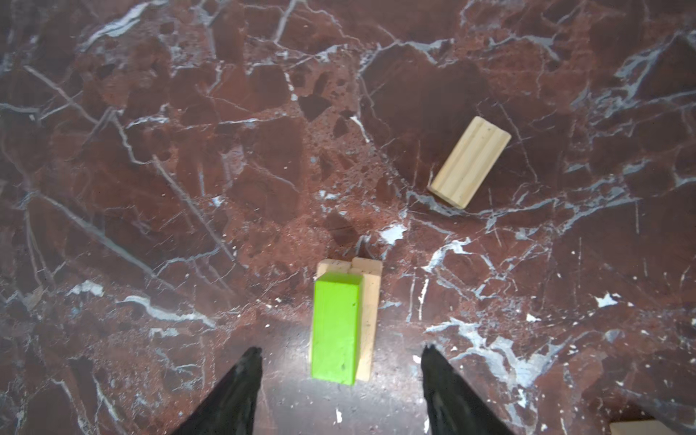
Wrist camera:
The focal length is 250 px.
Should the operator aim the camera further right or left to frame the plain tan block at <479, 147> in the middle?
right

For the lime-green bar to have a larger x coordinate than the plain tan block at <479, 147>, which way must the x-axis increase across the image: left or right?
left

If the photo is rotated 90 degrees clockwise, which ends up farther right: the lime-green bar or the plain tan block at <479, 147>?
the plain tan block

